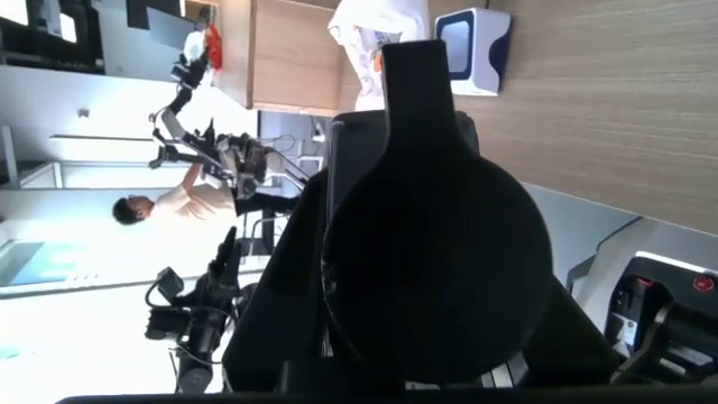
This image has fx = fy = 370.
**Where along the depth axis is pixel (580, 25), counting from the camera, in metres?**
~0.420 m

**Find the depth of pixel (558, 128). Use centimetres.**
~44.5 cm

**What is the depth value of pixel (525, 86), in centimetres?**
~49.0 cm

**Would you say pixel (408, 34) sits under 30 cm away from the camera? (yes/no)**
no

